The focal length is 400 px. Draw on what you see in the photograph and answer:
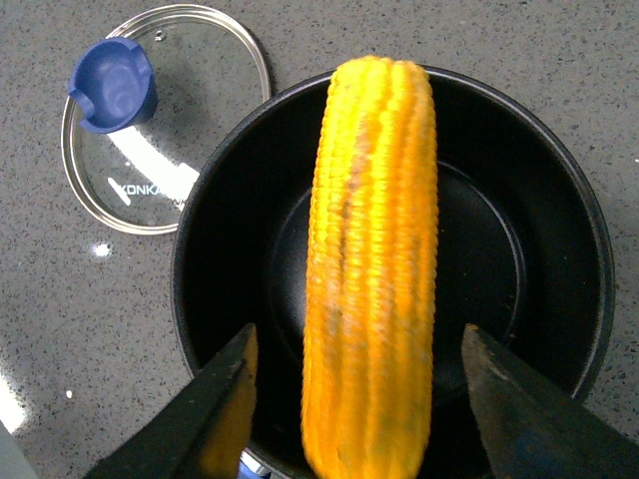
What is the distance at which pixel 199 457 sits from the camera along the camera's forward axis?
64 mm

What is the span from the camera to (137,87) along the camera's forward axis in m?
0.23

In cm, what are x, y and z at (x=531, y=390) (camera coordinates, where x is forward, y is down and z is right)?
(7.5, 2.8, 4.0)

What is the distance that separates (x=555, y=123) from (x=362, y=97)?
14.5cm

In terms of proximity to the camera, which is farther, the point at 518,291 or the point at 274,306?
the point at 274,306

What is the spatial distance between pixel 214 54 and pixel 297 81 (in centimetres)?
6.9

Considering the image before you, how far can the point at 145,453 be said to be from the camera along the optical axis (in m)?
0.06

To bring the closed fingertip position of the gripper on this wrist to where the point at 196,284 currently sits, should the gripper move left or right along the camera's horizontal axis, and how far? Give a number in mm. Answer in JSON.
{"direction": "left", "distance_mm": 67}

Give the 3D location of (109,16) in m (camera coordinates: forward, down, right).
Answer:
(0.313, -0.182, -0.168)

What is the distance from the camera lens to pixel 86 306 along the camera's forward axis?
0.944 feet

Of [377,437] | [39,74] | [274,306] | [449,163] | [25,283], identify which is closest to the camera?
[377,437]

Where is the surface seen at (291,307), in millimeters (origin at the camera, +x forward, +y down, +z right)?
(240, 38, -17)

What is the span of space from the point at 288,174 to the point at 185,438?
0.582ft

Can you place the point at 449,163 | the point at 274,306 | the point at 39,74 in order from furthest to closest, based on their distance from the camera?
the point at 39,74 > the point at 274,306 > the point at 449,163

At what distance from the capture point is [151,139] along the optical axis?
28.8cm

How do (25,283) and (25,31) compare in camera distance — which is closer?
(25,283)

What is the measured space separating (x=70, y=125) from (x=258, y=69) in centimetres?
16.2

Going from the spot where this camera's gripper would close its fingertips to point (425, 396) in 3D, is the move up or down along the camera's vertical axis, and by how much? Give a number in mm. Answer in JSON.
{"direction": "down", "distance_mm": 25}

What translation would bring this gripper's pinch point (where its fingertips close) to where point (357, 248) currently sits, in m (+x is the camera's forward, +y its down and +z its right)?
(0.022, -0.021, 0.004)

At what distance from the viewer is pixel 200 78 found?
0.28 m

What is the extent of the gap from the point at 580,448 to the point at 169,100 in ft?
0.99

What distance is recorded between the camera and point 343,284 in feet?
0.41

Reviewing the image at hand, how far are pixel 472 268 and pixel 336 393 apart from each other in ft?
0.40

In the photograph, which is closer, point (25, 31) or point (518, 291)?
point (518, 291)

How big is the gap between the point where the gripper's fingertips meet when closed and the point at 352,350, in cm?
2.3

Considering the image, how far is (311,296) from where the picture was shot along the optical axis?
133 millimetres

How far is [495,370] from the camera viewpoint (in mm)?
83
